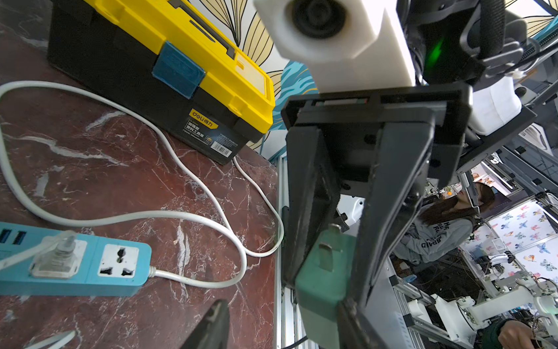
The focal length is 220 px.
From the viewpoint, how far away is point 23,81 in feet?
1.035

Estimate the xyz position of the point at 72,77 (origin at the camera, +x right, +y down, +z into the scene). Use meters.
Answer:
(-0.342, -0.149, 0.377)

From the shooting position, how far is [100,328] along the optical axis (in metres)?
0.229

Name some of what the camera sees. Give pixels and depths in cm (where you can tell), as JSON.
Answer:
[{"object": "light-blue power strip", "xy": [10, 281]}, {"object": "adapter", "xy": [323, 286], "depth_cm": 9.8}]

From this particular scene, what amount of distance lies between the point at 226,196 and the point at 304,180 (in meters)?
0.376

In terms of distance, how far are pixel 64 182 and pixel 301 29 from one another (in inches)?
13.87

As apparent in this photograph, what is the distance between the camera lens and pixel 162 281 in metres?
0.293

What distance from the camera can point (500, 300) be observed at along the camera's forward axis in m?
0.753

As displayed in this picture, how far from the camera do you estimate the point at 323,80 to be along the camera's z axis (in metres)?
0.126

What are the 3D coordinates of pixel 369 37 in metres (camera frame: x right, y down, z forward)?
(0.029, -0.041, 0.072)

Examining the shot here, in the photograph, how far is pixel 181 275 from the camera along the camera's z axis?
1.030 ft

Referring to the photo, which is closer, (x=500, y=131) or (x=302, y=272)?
(x=302, y=272)

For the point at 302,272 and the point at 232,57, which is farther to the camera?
the point at 232,57

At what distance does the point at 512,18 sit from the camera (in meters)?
0.161

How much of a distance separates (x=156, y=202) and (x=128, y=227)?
56 mm

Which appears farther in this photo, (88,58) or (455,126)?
(88,58)

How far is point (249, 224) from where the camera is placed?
18.30 inches
